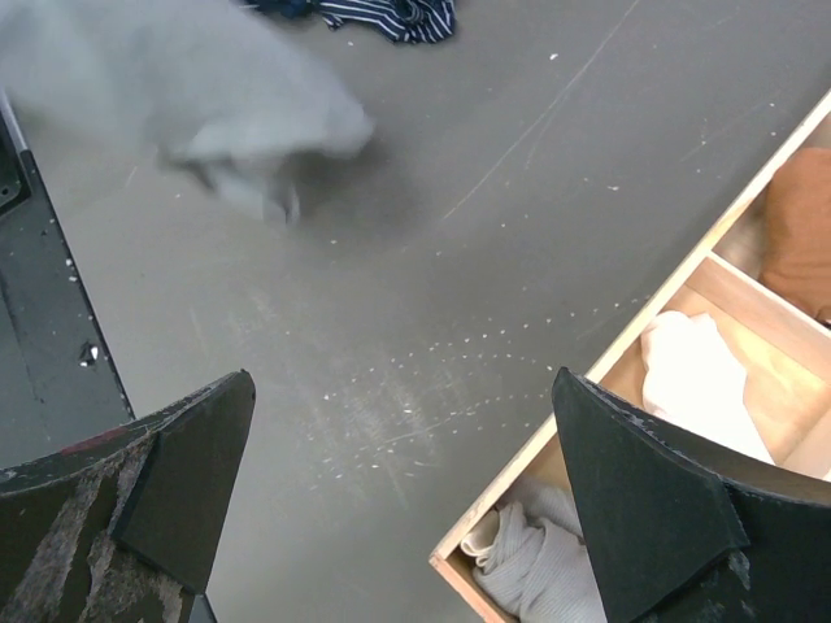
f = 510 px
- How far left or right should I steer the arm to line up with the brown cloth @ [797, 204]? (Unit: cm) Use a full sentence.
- To be in line with the brown cloth @ [797, 204], the fingertips should slide 20.3 cm to the right.
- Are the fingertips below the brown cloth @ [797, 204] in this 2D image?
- Yes.
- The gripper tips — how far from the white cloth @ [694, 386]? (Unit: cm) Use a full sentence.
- The Euclidean distance from the gripper fingertips to the white cloth @ [694, 386] is 19.7 cm.
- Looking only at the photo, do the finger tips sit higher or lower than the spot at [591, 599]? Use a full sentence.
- In the photo, the finger tips appear higher than the spot at [591, 599].
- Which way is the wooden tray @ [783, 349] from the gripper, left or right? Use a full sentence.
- In this image, the wooden tray sits on the gripper's right.
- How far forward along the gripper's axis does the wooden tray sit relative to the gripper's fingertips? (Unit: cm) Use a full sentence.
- The forward distance from the fingertips along the approach axis to the wooden tray is 9.1 cm.
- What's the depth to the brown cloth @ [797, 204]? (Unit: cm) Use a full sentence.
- The z-distance from the camera to the brown cloth @ [797, 204] is 26.1 cm.
